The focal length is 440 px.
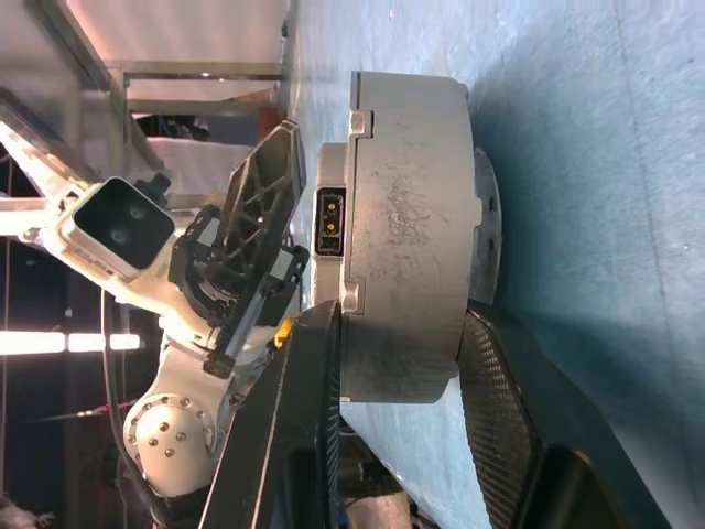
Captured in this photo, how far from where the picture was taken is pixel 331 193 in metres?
0.102

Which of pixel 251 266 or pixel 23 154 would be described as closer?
pixel 251 266

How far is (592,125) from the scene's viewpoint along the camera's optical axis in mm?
92

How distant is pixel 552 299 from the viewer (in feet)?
0.344

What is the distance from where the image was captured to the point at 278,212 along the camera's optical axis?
0.170 m

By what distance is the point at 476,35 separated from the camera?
14.0 cm

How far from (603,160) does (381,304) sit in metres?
0.055

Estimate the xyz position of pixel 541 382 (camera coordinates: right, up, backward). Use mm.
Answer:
(30, -18, -67)

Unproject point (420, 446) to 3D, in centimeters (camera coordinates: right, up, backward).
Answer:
(3.7, -9.2, -21.9)

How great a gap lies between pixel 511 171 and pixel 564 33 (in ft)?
0.114

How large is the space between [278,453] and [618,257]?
0.073 m

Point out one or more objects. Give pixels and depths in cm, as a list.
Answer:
- housing wall (409, 222): 8.9 cm

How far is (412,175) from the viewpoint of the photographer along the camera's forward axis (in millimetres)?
91

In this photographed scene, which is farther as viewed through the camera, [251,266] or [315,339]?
[251,266]

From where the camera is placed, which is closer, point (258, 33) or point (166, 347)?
point (166, 347)

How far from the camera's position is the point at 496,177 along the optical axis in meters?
0.128

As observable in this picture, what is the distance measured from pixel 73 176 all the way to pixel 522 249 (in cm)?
94.7

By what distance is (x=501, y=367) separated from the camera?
0.070 meters
